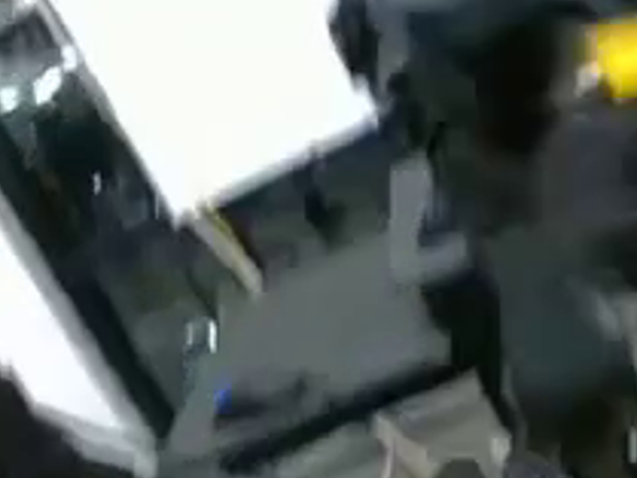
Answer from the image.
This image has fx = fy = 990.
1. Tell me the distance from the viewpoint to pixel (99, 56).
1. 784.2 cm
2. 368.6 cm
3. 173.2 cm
2
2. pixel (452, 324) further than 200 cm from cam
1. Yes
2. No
2
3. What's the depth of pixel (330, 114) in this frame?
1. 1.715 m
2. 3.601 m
2
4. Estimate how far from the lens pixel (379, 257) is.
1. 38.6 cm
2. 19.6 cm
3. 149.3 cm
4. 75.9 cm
3
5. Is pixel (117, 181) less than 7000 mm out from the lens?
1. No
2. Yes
2
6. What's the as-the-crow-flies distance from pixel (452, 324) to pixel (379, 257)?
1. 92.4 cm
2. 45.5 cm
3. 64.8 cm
2
